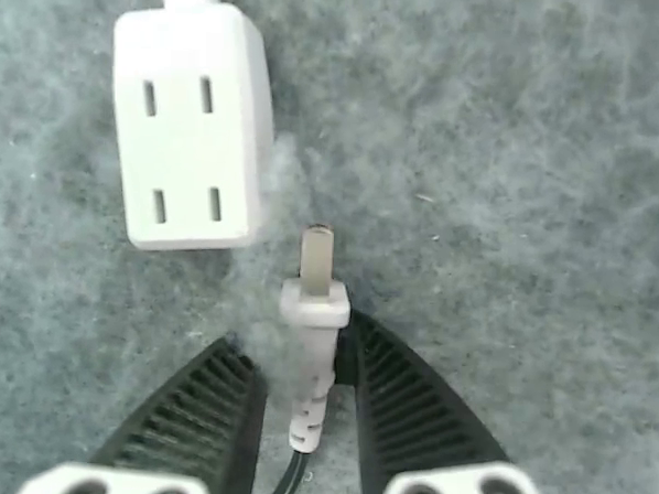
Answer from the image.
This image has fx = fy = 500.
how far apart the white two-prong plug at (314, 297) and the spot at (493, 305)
They're about 4.2 cm apart.
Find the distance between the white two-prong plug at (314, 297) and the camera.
Its depth is about 11.0 cm.
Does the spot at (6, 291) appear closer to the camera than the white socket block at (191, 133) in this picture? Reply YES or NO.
NO.
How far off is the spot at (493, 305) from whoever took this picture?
Approximately 11.6 cm.
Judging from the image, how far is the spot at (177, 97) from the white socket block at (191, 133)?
About 0.8 cm apart.
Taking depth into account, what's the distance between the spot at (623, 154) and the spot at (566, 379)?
That's roughly 5.3 cm.
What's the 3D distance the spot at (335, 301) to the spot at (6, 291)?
It's about 9.2 cm.
